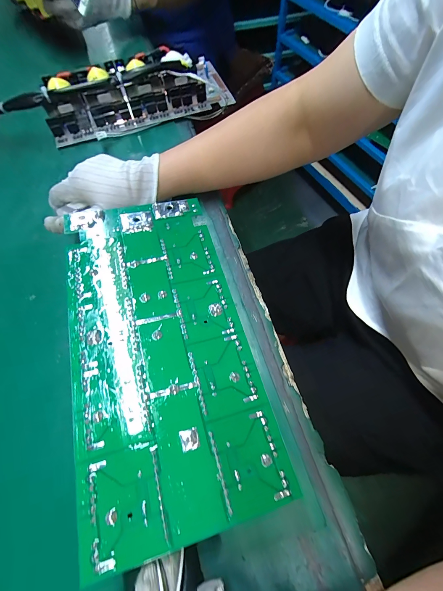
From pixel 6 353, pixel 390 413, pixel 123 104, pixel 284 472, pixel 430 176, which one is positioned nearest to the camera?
pixel 284 472

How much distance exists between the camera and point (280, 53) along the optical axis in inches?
45.89

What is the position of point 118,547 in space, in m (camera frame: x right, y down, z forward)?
(-0.060, 0.148, 0.161)

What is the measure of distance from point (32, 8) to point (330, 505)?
3.234ft

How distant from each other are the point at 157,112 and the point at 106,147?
0.097 m

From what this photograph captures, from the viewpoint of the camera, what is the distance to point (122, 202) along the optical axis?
12.63 inches

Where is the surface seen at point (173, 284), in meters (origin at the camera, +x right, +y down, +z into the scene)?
(-0.044, -0.010, 0.254)

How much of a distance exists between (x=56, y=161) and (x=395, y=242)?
0.466 m

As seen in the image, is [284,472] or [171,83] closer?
[284,472]

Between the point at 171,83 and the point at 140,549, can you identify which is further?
the point at 171,83

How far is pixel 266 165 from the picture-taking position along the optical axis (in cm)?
33.6

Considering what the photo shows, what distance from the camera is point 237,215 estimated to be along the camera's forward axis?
1.195 metres

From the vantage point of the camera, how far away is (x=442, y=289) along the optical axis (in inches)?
8.19

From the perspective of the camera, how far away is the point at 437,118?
20.6 centimetres

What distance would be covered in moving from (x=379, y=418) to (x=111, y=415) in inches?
13.02

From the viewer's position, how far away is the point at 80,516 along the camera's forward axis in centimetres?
16.7

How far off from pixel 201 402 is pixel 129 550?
0.091 meters

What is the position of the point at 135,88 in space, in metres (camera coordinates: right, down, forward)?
(-0.133, -0.321, 0.426)

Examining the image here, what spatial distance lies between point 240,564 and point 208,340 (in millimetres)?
165

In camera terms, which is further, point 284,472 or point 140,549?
point 284,472

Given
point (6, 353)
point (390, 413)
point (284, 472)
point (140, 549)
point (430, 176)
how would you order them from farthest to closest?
1. point (390, 413)
2. point (6, 353)
3. point (430, 176)
4. point (284, 472)
5. point (140, 549)

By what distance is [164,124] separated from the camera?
441 millimetres

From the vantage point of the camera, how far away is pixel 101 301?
0.238 m
